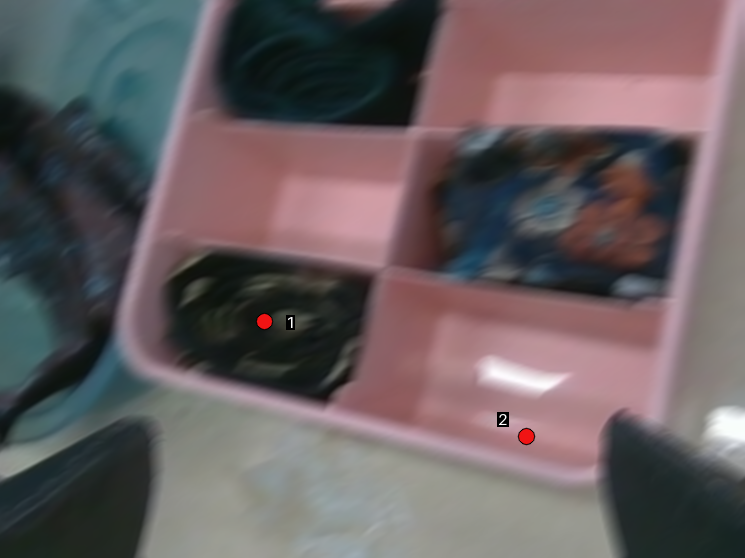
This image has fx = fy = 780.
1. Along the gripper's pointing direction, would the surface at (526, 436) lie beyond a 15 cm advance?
no
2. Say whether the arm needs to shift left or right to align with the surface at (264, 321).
left
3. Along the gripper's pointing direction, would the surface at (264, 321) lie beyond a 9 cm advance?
yes
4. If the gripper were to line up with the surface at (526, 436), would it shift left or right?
right
